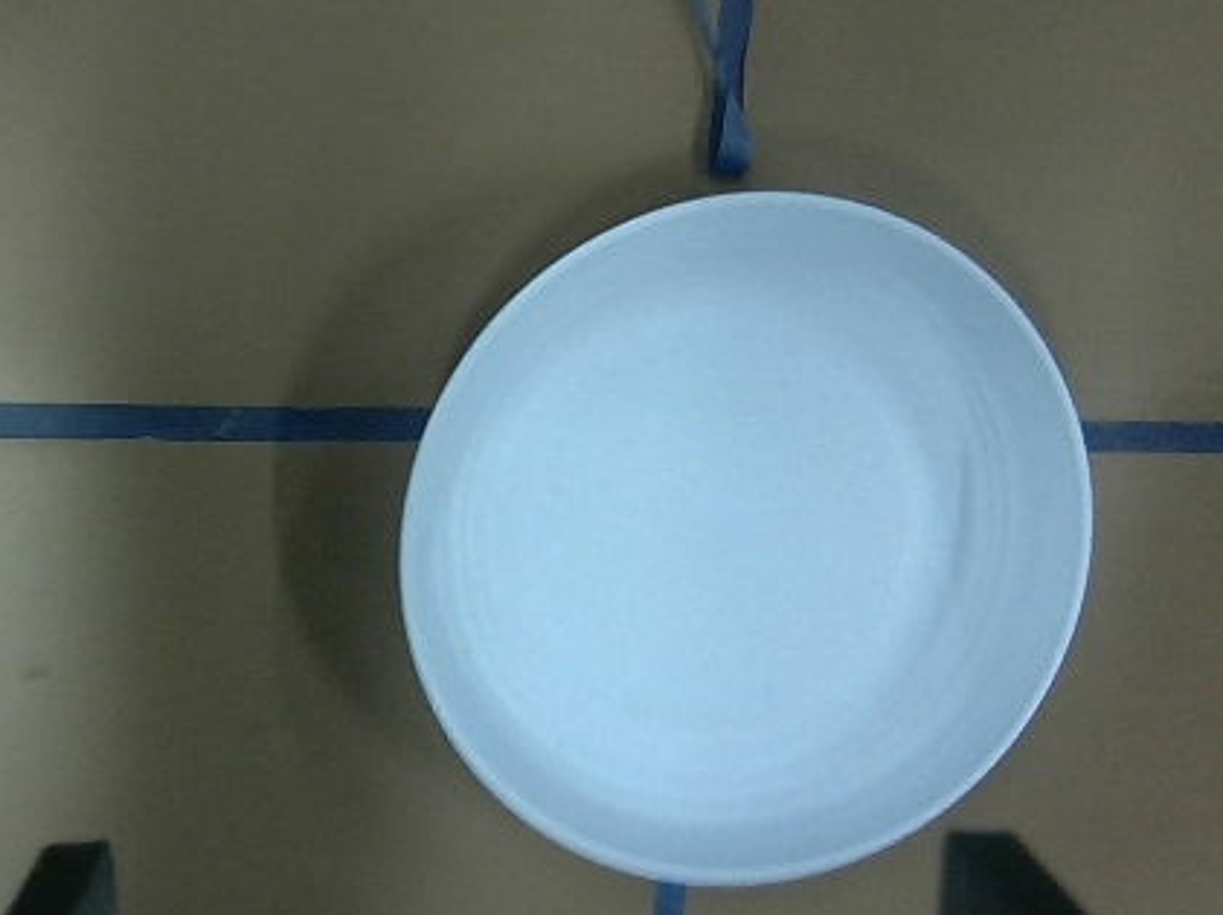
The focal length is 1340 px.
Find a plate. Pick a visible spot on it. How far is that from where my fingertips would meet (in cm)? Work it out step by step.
Where the fingertips would meet: at (518, 861), depth: about 16.0 cm
Plate: at (745, 533), depth: about 45.0 cm
Ahead = object depth - fingertip depth = 45.0 - 16.0 = 29.0 cm
Right of the fingertips: about 9.7 cm
Down from the fingertips: about -0.5 cm
Total distance = sqrt(ahead^2 + right^2 + down^2) = sqrt(29.0^2 + 9.7^2 + (-0.5)^2) = 30.6 cm
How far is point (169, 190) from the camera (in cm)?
44.0
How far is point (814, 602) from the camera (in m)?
0.453
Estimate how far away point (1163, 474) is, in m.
0.463
